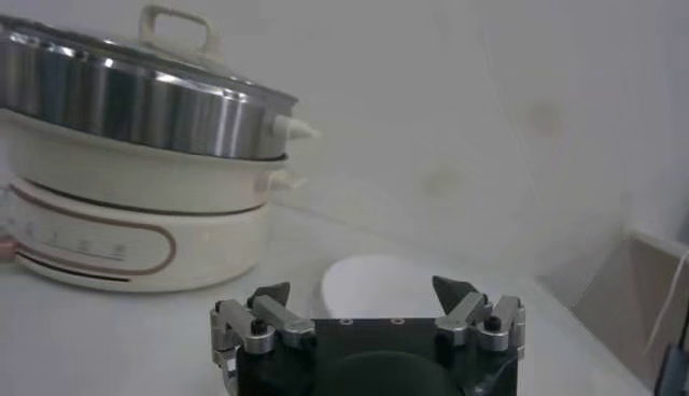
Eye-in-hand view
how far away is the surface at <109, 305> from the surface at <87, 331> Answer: Best guess: 38 mm.
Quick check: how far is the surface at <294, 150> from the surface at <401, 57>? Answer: Around 280 mm.
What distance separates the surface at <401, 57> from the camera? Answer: The depth is 688 mm.
